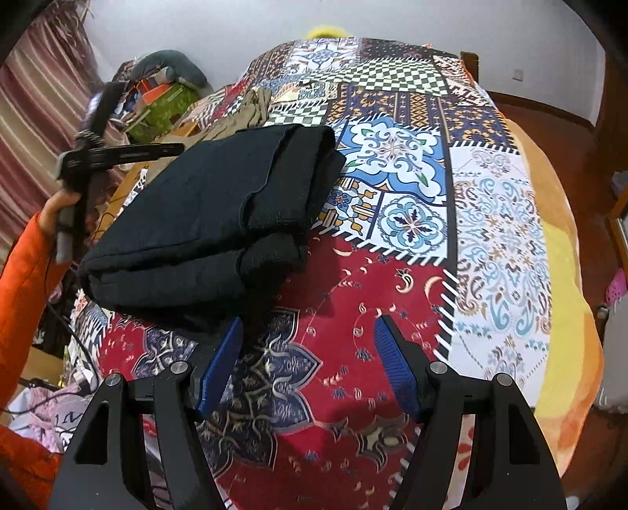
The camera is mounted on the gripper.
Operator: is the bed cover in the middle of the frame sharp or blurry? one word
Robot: Sharp
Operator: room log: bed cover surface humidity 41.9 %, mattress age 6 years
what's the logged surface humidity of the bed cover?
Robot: The bed cover's surface humidity is logged as 41.9 %.
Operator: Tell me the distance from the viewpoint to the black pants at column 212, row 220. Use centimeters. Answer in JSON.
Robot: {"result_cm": 14.0}
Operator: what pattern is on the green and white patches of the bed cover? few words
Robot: Checkerboard squares
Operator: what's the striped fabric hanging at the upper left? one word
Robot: Curtain
